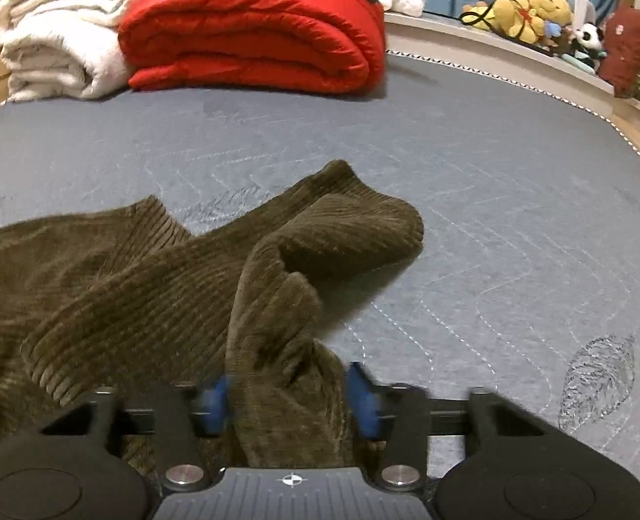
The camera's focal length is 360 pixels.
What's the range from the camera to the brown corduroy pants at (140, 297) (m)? 0.222 metres.
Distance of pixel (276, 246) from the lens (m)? 0.227 metres.
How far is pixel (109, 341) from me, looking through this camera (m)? 0.198 metres.
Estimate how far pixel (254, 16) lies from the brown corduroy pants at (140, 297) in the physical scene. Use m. 0.589 metres.
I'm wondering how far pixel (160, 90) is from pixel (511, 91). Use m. 0.958 metres.
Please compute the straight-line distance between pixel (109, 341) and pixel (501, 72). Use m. 1.247 metres.
